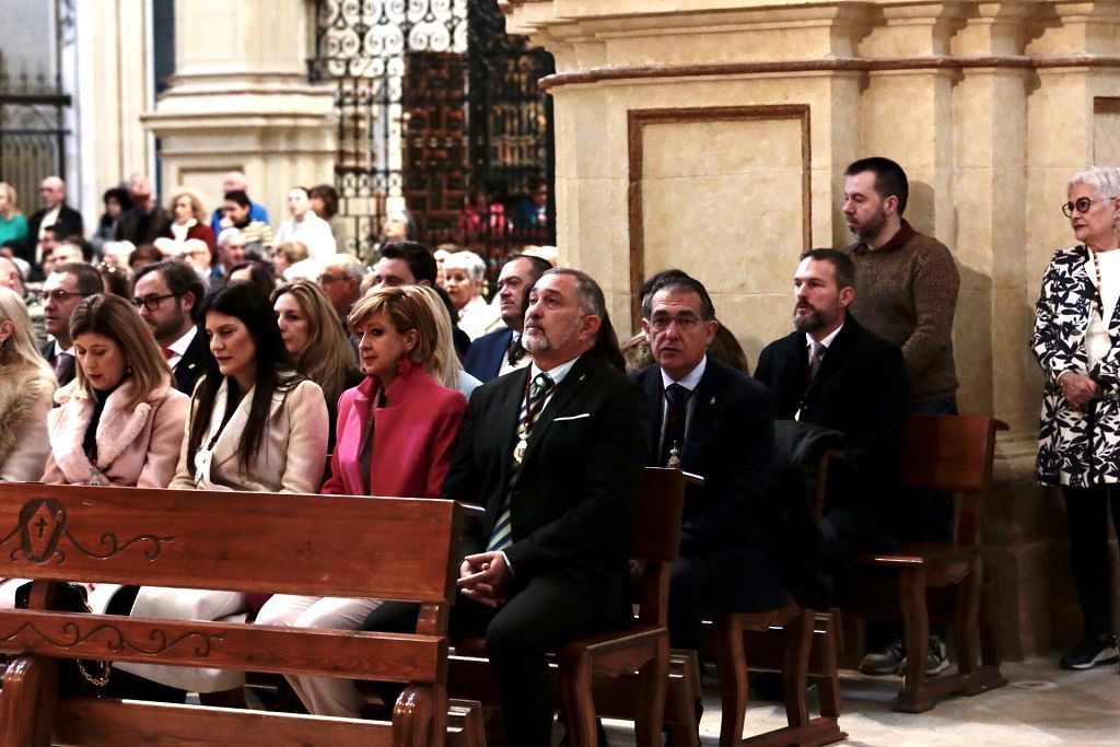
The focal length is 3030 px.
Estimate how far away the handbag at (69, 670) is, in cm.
781.6
